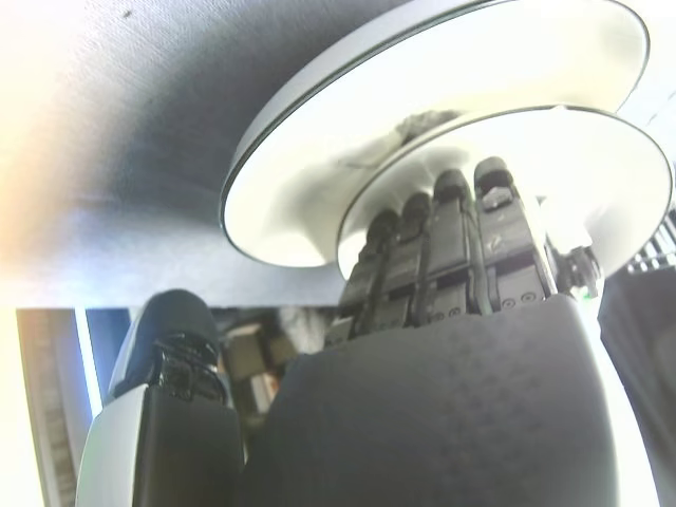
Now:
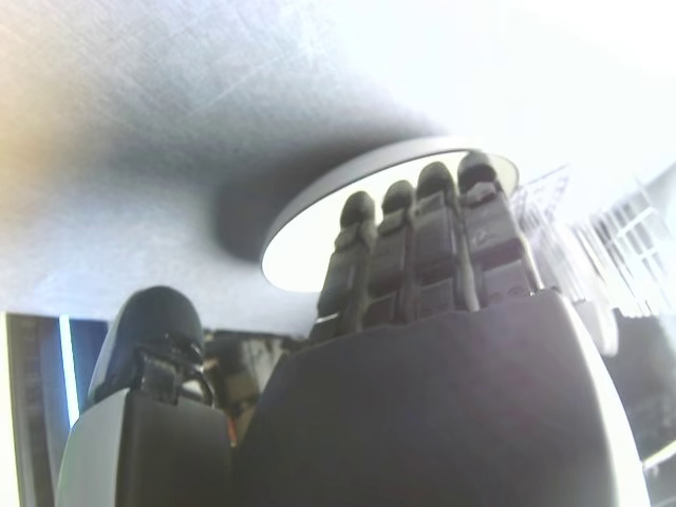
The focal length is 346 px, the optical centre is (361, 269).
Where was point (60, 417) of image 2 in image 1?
[80, 404]
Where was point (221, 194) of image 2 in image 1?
[148, 116]
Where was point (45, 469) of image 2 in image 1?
[67, 457]
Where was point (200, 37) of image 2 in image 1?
out of view
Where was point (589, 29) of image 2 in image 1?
out of view
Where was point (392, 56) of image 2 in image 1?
out of view
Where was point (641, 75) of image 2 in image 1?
out of view
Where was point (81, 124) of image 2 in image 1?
out of view
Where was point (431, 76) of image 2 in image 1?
out of view
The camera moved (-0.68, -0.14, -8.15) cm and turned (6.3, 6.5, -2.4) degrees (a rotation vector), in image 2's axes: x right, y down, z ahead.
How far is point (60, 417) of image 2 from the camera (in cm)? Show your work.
Same point in image 1: (80, 404)
Lens distortion: small
Without the rotation = (80, 404) rotated by (-6.3, -6.5, 2.4) degrees = (-18, 454)
Parallax in x = -18 − 60 = -78 px
Pixels from centre = -18 − 361 = -379 px
Depth = (focal length × move right − pixels from centre × move ahead) / parallax = (346 × (-0.68) − (-379) × (-8.15)) / (-78) = (-235.28 − 3088.85) / (-78) = -3324.13 / (-78) = 42.6 cm
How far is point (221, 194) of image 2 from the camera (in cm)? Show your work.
Same point in image 1: (148, 116)
Lens distortion: small
Without the rotation = (148, 116) rotated by (-6.3, -6.5, 2.4) degrees = (107, 140)
Parallax in x = 107 − 221 = -114 px
Pixels from centre = 107 − 361 = -254 px
Depth = (focal length × move right − pixels from centre × move ahead) / parallax = (346 × (-0.68) − (-254) × (-8.15)) / (-114) = (-235.28 − 2070.1) / (-114) = -2305.38 / (-114) = 20.2 cm
